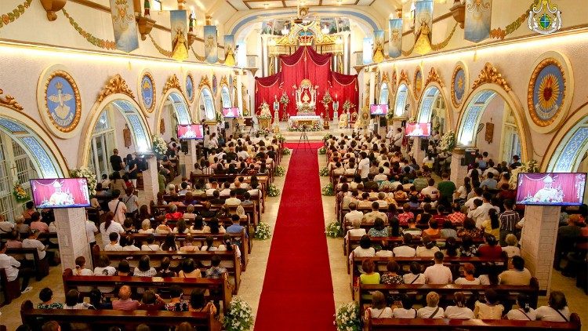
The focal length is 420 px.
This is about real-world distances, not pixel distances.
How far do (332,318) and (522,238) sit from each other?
4338mm

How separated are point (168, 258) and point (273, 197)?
7266 mm

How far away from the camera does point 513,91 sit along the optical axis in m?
9.86

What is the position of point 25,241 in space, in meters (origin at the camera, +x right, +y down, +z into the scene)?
(-5.47, 1.56, 8.59)

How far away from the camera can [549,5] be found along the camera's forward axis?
6.21 m

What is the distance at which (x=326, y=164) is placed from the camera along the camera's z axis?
749 inches

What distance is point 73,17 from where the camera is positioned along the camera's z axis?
30.1ft

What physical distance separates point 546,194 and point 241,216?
6215mm

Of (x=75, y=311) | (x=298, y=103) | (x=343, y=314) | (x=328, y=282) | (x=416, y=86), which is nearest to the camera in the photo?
(x=75, y=311)

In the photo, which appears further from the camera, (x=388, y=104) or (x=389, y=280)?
(x=388, y=104)

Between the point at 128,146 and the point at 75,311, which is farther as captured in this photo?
the point at 128,146

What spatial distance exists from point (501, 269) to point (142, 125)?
10.5 metres

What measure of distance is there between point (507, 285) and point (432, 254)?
134 cm

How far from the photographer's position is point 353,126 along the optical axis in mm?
30219

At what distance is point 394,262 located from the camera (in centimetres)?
653

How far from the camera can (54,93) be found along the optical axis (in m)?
8.66

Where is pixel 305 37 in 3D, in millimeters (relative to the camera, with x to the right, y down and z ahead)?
(867, -9780, 32188)

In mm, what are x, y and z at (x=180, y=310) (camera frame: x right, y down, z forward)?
(-1569, 2004, 5844)

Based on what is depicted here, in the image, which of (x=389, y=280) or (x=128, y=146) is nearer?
(x=389, y=280)

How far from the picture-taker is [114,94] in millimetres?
11289

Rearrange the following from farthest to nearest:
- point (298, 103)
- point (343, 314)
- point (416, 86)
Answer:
1. point (298, 103)
2. point (416, 86)
3. point (343, 314)

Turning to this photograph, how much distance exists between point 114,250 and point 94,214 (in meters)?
3.88

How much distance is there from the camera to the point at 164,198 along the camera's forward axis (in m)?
11.4
